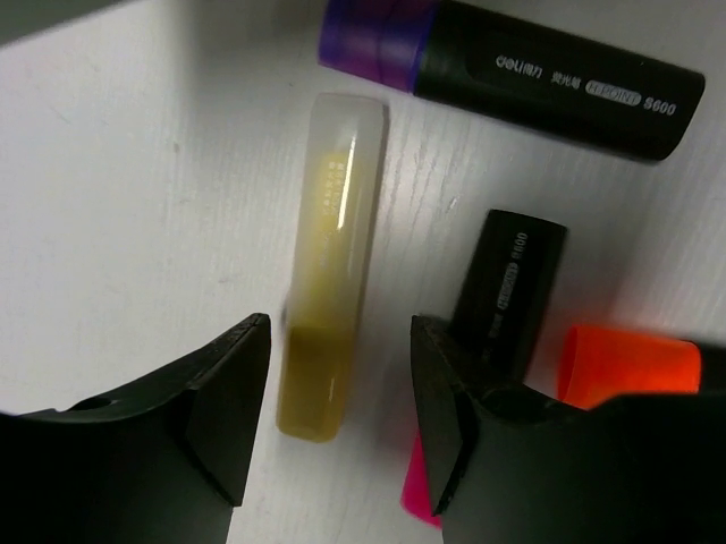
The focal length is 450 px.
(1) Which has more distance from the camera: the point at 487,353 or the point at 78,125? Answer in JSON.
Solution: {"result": "point at 78,125"}
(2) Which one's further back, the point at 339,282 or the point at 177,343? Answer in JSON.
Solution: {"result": "point at 177,343"}
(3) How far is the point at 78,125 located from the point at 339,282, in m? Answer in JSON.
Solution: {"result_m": 0.124}
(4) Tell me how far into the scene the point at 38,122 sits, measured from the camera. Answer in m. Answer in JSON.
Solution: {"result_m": 0.178}
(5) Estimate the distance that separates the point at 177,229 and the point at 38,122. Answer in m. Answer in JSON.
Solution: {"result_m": 0.075}
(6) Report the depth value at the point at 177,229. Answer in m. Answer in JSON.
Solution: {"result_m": 0.169}
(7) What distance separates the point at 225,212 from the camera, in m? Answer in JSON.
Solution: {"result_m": 0.163}
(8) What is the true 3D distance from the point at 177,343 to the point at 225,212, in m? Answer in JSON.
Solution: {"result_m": 0.057}
